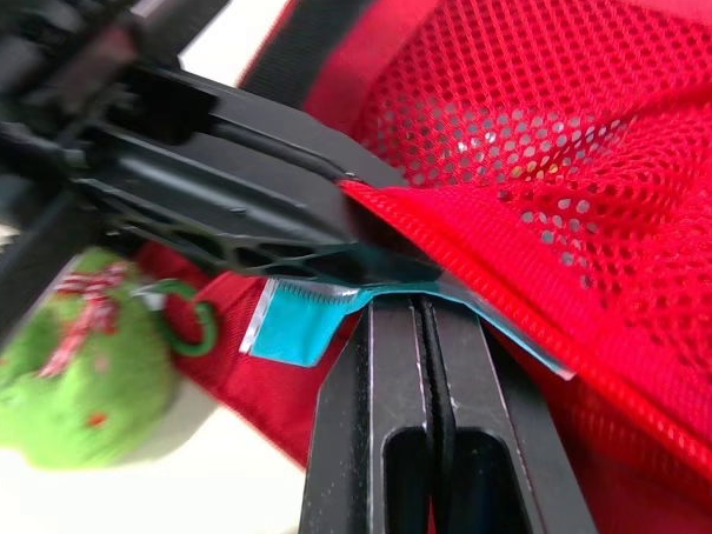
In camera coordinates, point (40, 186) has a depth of 8.6 centimeters.
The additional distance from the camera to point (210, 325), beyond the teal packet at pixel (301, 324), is 3.0 centimeters.
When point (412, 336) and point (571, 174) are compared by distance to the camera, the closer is point (412, 336).
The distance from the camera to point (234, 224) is 7.7 centimeters.
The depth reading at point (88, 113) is 8.0 centimeters.
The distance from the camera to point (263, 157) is 8.1 centimeters.
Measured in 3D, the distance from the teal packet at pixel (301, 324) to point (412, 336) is 3.2 centimeters.
